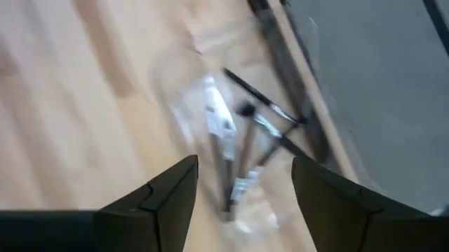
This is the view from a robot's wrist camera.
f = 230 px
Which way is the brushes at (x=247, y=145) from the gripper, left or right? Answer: right
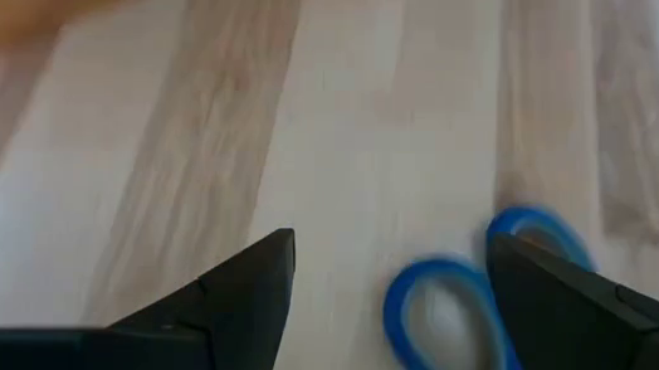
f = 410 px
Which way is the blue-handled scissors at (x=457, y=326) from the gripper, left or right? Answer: right
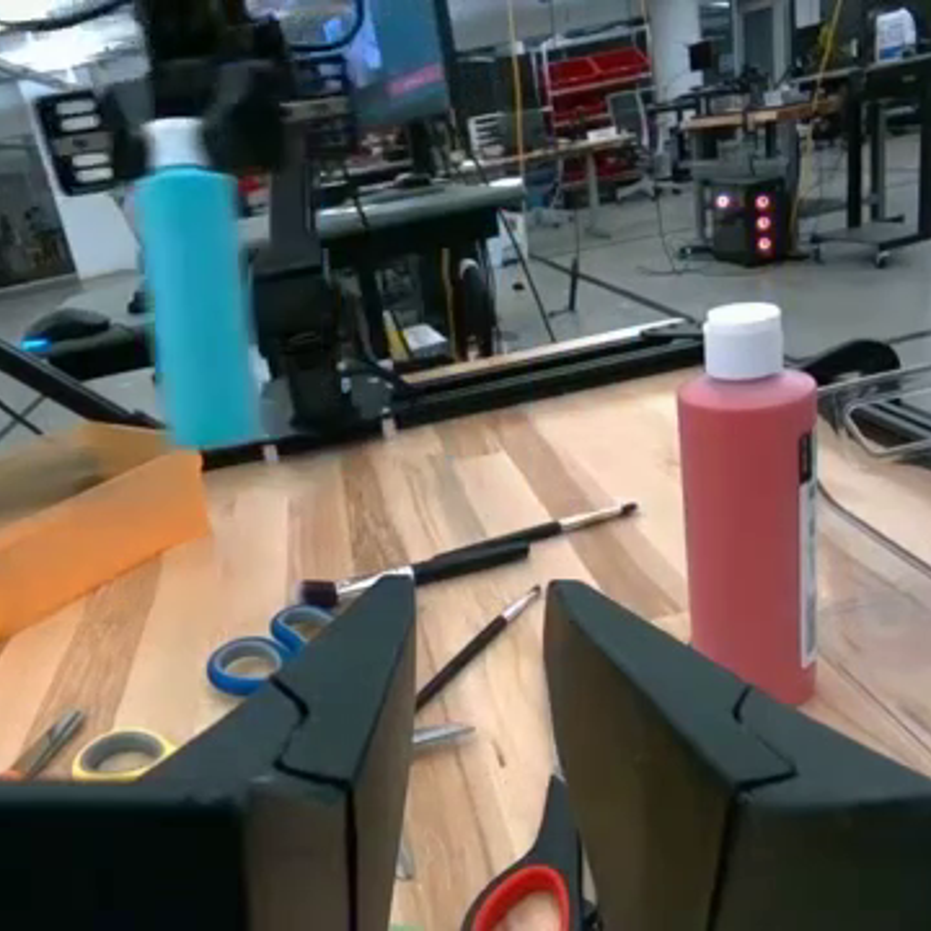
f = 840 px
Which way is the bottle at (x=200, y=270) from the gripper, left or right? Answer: left
